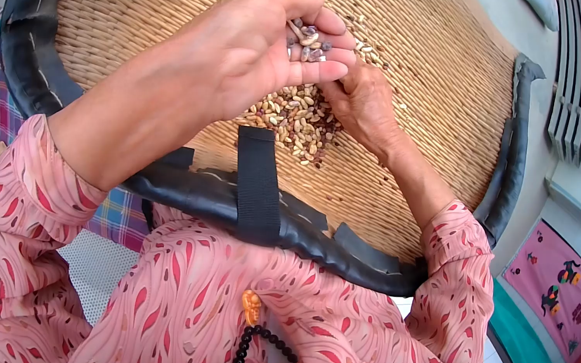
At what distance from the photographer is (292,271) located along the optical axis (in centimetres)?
19.4

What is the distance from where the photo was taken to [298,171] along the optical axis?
0.321m

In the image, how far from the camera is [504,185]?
27.4cm

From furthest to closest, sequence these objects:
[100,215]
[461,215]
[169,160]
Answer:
[100,215] > [461,215] > [169,160]

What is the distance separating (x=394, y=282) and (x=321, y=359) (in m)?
0.163

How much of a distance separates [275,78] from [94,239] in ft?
1.983

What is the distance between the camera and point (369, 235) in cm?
33.4

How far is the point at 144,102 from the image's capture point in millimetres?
83

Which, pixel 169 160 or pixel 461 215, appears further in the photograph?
pixel 461 215

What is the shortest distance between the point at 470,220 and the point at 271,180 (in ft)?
0.700

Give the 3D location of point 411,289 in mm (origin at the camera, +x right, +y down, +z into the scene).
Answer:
(150, 131, 243)

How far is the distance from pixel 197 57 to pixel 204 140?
0.601 ft

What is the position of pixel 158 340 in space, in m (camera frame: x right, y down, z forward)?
(-0.081, 0.099, 0.107)

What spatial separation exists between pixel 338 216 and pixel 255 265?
17.8 cm

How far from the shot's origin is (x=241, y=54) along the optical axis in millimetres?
94

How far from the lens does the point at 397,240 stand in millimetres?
329

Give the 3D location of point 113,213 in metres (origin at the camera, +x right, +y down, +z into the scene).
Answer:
(-0.391, 0.071, 0.419)

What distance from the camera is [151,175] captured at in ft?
0.470

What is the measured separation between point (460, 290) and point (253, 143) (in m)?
0.258

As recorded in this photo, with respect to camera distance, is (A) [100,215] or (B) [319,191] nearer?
(B) [319,191]

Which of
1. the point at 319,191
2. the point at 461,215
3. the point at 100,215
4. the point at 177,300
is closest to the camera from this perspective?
the point at 177,300

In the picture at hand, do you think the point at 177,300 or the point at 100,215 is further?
the point at 100,215

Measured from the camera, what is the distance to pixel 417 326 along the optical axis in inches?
8.18
